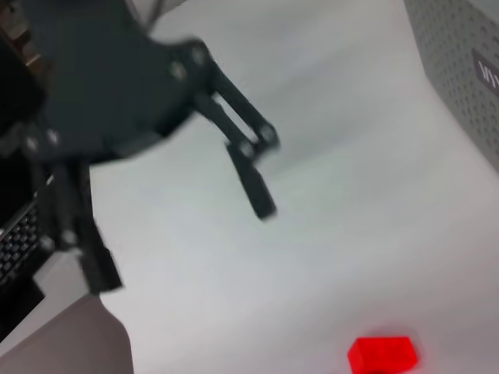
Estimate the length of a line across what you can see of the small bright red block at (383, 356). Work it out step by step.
Actual span ≈ 3.9 cm
Edge pixels: (348, 358), (416, 356)
Apparent span = √((416 − 348)² + (358 − 356)²) = 68 px
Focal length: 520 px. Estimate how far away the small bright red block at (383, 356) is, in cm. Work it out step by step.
Distance from the camera = focal length × actual span / apparent span = 520 × 3.9 / 68 = 29.8 cm
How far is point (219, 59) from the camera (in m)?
0.572
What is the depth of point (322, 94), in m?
0.465
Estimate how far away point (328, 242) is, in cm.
37.1
